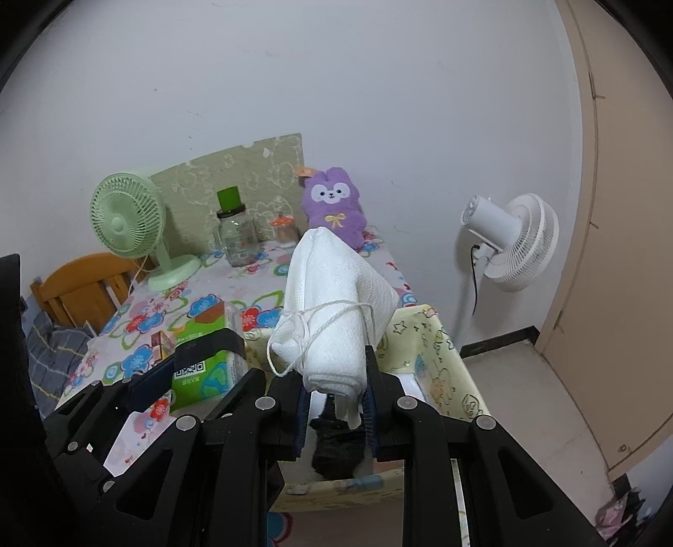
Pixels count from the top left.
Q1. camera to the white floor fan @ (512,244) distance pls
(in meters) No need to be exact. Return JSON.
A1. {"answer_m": 0.54}

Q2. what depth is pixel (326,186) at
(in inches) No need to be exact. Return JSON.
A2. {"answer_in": 23}

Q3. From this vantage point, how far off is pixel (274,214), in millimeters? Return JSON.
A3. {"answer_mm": 673}

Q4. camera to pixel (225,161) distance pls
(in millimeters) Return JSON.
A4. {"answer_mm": 579}

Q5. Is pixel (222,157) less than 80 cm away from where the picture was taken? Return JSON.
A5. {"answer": true}

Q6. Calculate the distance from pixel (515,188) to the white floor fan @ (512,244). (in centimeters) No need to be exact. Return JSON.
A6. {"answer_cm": 28}

